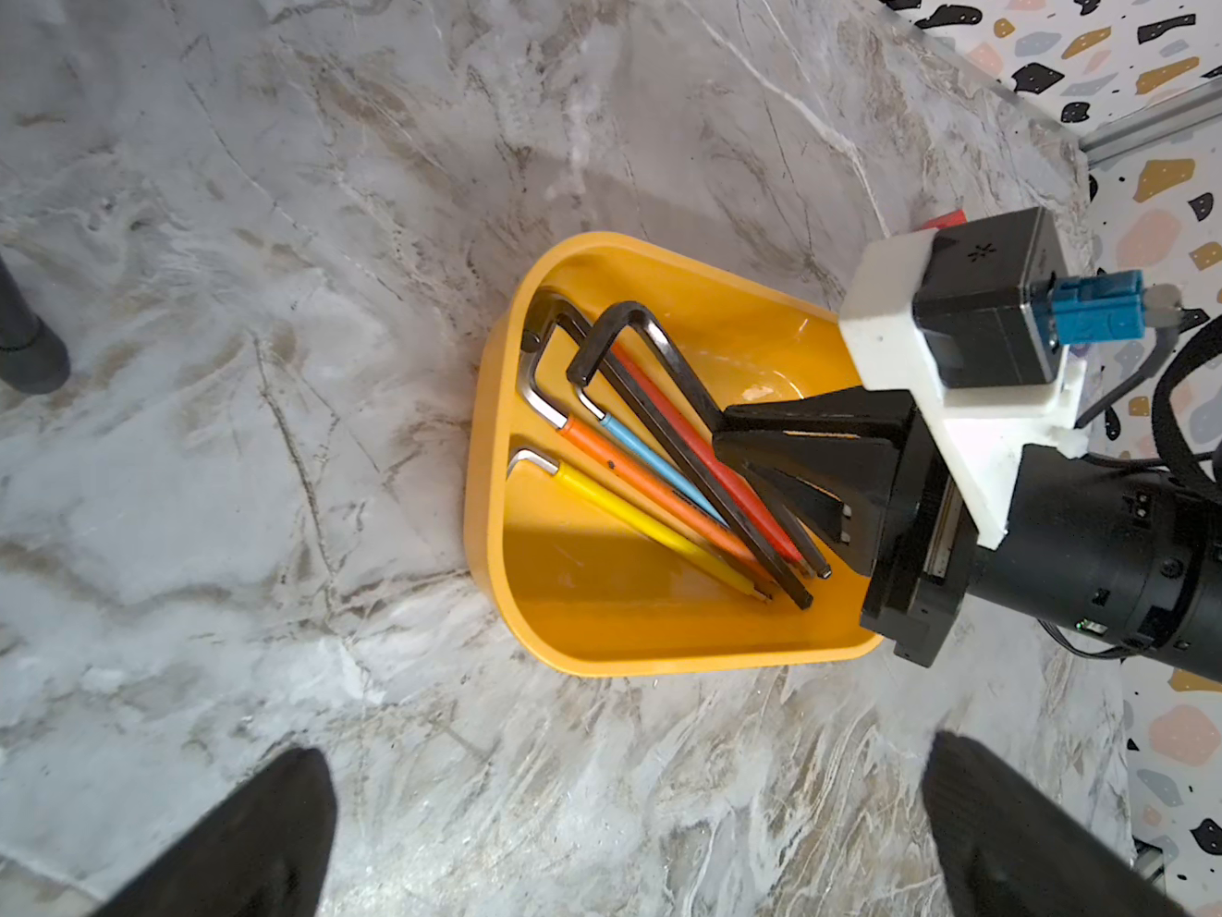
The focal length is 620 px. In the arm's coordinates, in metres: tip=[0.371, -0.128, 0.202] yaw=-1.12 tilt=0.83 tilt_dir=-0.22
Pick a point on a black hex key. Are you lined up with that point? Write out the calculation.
Black hex key: pixel (680, 372)
Going straight down, the gripper lands at: (368, 617)
Gap right in the picture ≈ 0.115 m
Gap up in the picture ≈ 0.097 m
Picture right, in the arm's axes = (cos(yaw), sin(yaw)) = (cos(-1.12), sin(-1.12)) = (0.436, -0.900)
Picture up, in the arm's axes = (-sin(yaw), cos(yaw)) = (0.900, 0.436)
Move = gap right · picture right + gap up · picture up = 0.115 · (0.436, -0.900) + 0.097 · (0.900, 0.436) = (0.137, -0.061) m
Goal = tip + move = (0.371, -0.128) + (0.137, -0.061) = (0.508, -0.189) m
Distance to move = √(0.137² + (-0.061)²) = 0.150 m
Lined up (within 0.02 m)? 0.150 ≥ 0.02, so no
